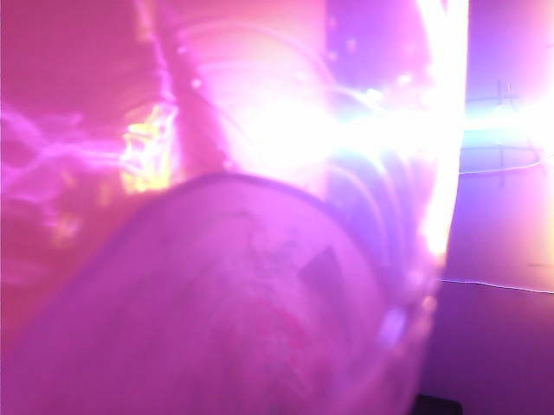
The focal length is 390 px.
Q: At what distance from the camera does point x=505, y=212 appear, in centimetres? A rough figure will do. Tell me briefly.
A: Relative to the camera, point x=505, y=212 sits at a depth of 152 centimetres.
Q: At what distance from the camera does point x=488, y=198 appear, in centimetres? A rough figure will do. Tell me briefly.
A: Relative to the camera, point x=488, y=198 sits at a depth of 154 centimetres.
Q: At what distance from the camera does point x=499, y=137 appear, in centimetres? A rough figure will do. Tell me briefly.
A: Relative to the camera, point x=499, y=137 sits at a depth of 152 centimetres.
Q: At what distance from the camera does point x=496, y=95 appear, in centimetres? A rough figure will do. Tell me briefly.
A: Relative to the camera, point x=496, y=95 sits at a depth of 152 centimetres.
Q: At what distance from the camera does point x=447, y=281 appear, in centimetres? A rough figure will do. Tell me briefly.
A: Relative to the camera, point x=447, y=281 sits at a depth of 158 centimetres.
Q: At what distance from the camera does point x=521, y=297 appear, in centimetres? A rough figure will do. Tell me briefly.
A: Relative to the camera, point x=521, y=297 sits at a depth of 149 centimetres.
